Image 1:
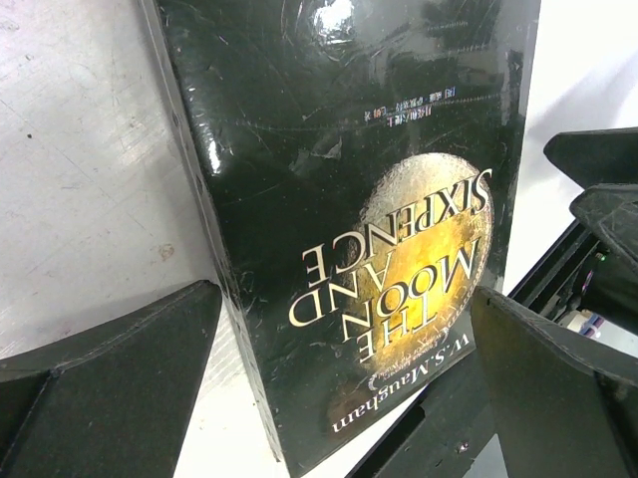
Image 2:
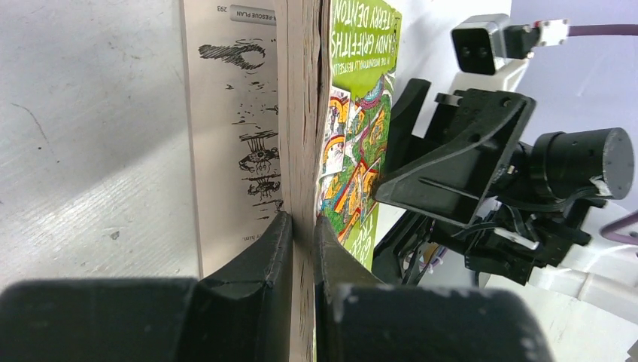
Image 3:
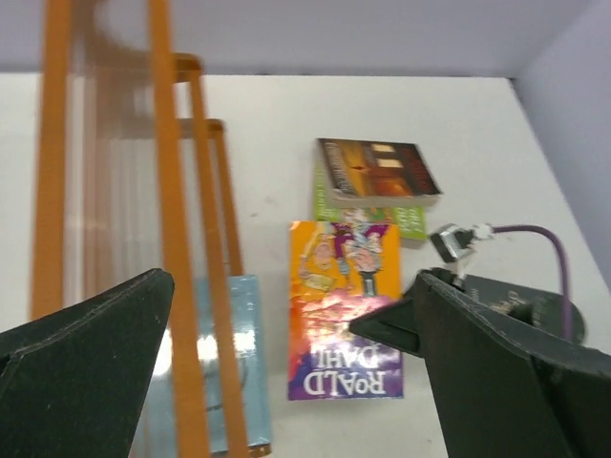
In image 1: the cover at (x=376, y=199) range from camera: 15 cm
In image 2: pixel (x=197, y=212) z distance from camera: 21 cm
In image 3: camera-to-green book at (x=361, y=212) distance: 68 cm
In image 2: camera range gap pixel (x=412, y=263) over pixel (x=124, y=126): 32 cm
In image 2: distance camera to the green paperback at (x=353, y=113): 16 cm
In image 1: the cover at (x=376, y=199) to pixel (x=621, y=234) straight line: 9 cm
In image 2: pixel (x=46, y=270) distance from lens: 16 cm
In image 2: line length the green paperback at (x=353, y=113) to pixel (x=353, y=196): 5 cm
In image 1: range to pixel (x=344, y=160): 14 cm
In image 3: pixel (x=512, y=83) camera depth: 99 cm
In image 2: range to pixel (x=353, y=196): 19 cm
